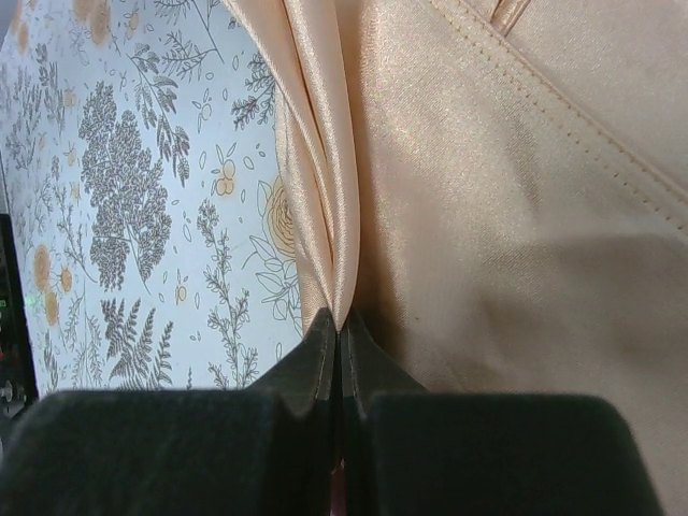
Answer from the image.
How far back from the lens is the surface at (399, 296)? 13.9 centimetres.
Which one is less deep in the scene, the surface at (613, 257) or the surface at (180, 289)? The surface at (613, 257).
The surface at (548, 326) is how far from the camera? 11.3 centimetres.
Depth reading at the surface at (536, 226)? 11.4 centimetres.
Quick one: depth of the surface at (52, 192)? 34.2 centimetres.
